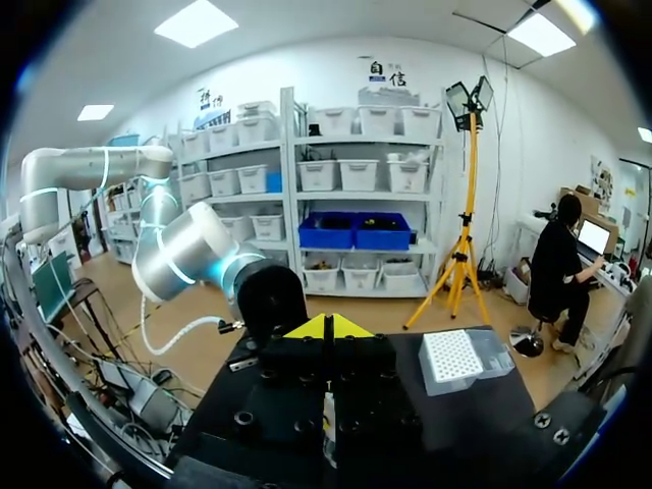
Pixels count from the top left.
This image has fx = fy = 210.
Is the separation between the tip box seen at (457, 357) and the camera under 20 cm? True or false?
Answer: false
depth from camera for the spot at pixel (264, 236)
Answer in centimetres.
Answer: 180.8 cm.
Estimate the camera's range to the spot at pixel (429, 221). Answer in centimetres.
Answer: Approximately 188.7 cm.
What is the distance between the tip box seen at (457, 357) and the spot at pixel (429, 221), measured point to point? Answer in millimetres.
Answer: My estimate is 1758 mm.
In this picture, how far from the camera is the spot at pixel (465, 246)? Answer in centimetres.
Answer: 140.2 cm.
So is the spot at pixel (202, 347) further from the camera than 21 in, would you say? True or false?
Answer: true
